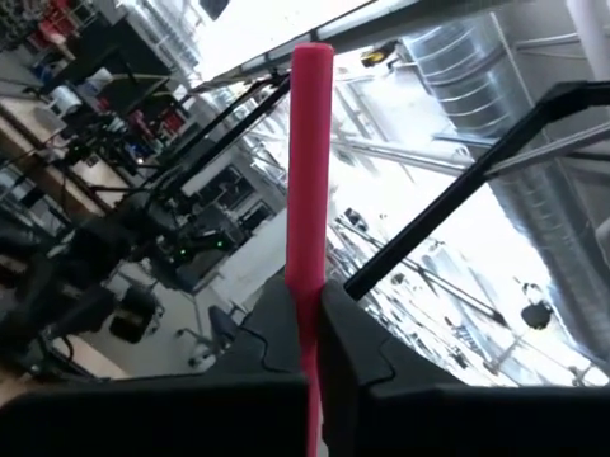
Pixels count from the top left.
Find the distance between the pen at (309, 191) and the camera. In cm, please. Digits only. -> 9.5
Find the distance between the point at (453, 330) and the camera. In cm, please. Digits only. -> 452.3
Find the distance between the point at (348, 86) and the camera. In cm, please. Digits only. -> 446.5
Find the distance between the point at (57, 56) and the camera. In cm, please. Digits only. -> 478.6
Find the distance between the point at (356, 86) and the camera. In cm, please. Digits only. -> 438.3
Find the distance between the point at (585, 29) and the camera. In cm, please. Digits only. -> 203.2
